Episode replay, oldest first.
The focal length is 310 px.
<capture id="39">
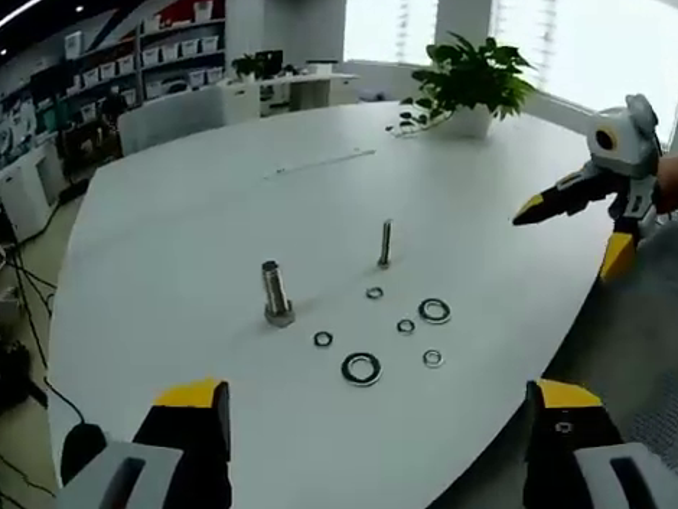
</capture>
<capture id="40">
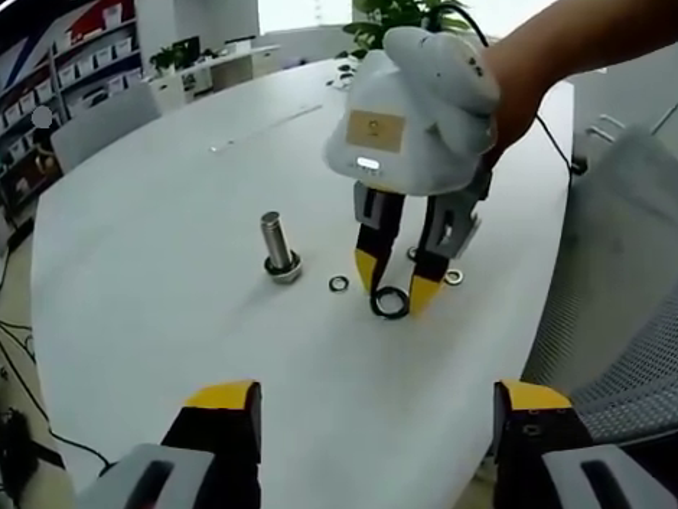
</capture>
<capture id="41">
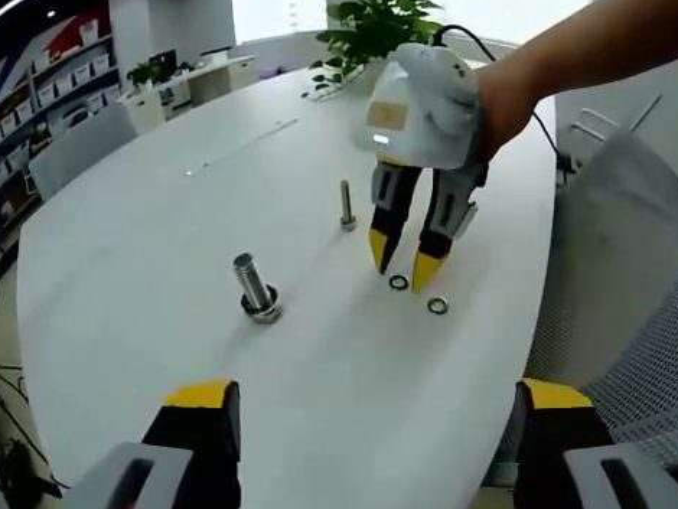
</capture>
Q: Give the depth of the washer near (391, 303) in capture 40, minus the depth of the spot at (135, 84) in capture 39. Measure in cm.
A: -276.0
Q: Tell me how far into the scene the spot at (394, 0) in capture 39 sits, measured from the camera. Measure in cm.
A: 272.7
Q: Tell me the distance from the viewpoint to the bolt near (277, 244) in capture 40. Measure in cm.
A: 26.3
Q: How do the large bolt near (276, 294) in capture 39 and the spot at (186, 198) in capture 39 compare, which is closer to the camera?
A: large bolt near (276, 294) in capture 39
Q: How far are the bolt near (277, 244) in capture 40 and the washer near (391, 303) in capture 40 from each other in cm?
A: 11.2
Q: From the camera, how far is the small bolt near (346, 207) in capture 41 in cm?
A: 33.8
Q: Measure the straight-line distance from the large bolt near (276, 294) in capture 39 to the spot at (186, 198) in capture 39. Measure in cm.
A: 37.4
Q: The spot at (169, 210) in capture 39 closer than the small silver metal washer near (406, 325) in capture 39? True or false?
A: false
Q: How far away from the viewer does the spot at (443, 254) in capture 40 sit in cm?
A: 20.2
